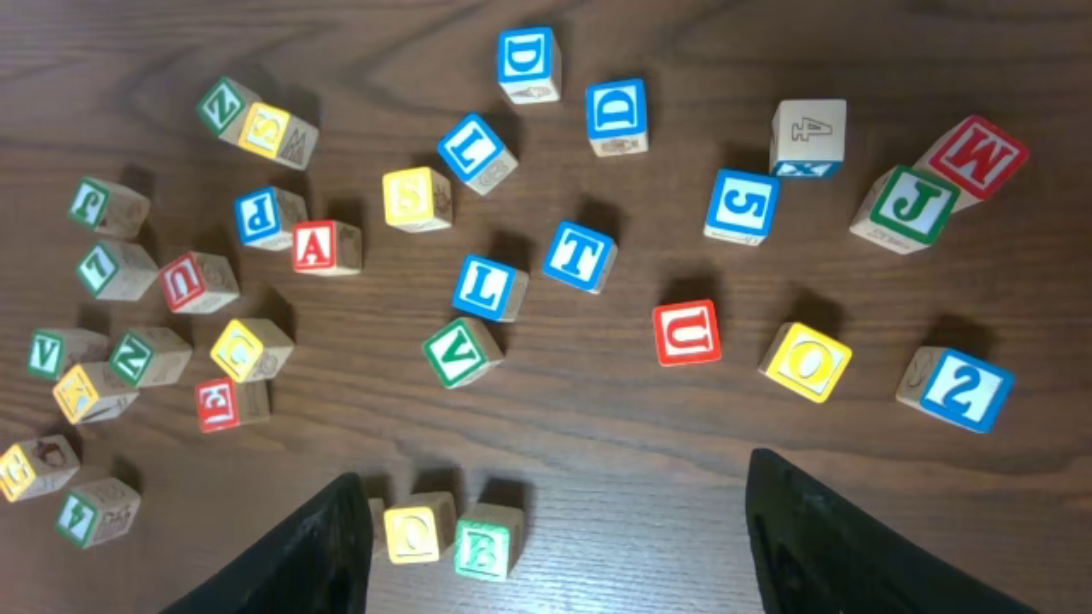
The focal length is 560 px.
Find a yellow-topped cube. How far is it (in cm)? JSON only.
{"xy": [415, 186], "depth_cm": 31.6}
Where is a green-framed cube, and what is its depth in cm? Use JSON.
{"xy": [464, 352], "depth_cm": 30.3}
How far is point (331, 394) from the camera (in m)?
0.356
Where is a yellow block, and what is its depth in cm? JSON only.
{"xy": [809, 360], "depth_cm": 26.3}
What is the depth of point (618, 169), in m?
0.319
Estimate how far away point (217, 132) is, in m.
0.351
